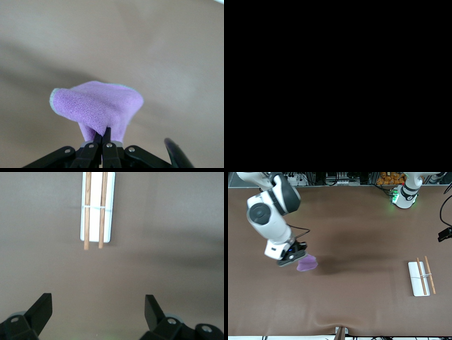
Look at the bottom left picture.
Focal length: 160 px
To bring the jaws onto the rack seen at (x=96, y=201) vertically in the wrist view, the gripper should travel 172 mm up.
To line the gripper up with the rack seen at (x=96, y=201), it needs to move 30 mm left.
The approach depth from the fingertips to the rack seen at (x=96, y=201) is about 392 mm.
